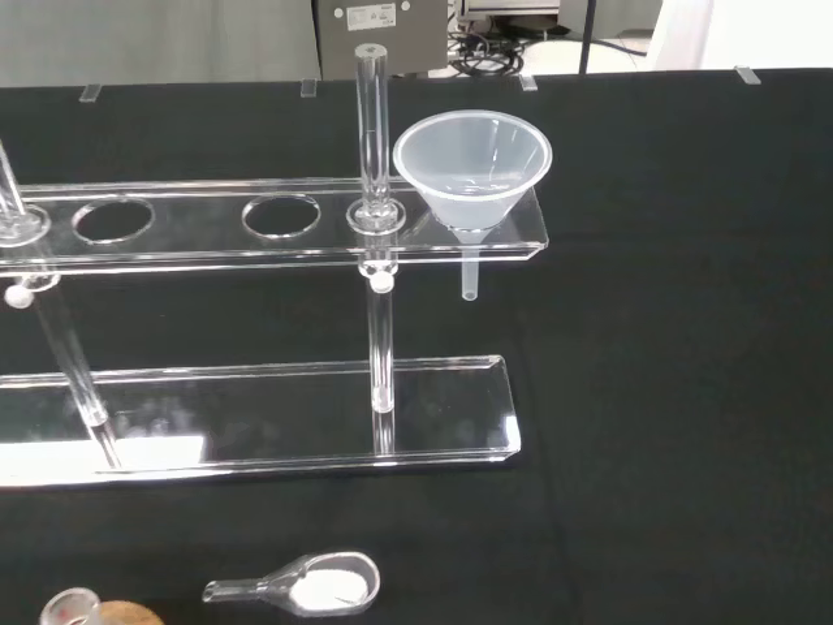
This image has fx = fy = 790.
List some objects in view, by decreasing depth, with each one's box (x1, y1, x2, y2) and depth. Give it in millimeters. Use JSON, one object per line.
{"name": "black cable bundle", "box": [449, 31, 525, 77], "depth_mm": 2290}
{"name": "gray metal box", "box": [315, 0, 448, 79], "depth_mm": 1839}
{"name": "gray metal box", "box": [0, 0, 319, 87], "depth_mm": 1443}
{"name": "clear acrylic rack", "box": [0, 44, 548, 486], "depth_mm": 581}
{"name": "clear plastic scoop", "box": [203, 552, 380, 617], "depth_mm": 486}
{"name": "white plastic funnel", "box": [393, 111, 552, 299], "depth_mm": 478}

